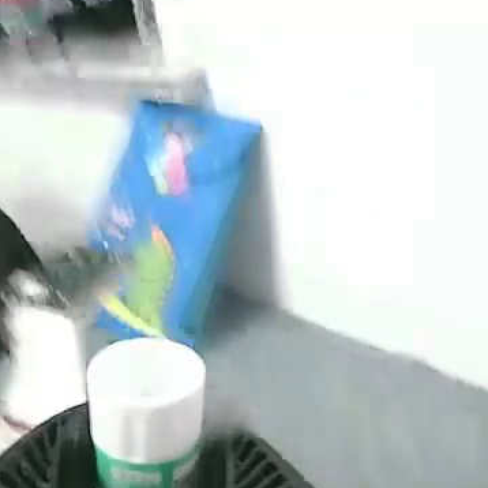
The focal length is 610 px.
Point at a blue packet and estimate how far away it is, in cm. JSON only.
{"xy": [172, 218], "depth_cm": 68.5}
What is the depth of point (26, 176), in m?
1.161
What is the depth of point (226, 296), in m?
0.761
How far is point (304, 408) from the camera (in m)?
0.573
